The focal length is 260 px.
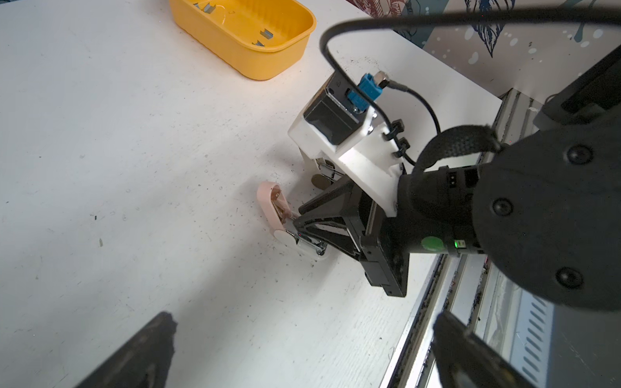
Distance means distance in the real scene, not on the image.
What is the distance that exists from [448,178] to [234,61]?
35.6cm

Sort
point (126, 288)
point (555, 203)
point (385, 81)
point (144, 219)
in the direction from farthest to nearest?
point (144, 219) → point (126, 288) → point (385, 81) → point (555, 203)

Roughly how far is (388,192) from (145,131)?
310 mm

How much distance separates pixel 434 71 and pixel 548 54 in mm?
216

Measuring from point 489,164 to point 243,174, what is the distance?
276 millimetres

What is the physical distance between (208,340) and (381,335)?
0.170 m

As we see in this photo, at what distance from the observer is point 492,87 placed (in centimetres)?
62.2

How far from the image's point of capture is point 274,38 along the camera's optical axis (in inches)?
18.81

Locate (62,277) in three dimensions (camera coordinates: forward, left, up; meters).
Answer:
(0.240, 0.226, -0.071)

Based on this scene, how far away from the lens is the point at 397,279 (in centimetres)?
19.6

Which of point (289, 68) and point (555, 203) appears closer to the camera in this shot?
point (555, 203)

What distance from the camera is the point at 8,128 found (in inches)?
11.32

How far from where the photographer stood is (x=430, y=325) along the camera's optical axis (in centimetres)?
30.2

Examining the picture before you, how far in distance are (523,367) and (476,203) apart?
0.996ft

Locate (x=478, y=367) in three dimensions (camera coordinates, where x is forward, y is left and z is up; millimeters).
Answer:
(76, -45, -43)

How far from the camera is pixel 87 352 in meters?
0.223

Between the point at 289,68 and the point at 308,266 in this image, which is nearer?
the point at 308,266

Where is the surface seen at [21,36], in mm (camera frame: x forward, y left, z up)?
(350, 416, 211)

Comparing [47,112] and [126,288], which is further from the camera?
[47,112]

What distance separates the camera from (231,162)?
1.109 feet

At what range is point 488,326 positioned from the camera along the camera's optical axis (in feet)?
1.041

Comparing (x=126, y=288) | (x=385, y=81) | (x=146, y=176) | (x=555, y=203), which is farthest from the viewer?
(x=146, y=176)

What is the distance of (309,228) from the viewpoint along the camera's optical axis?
0.853 ft
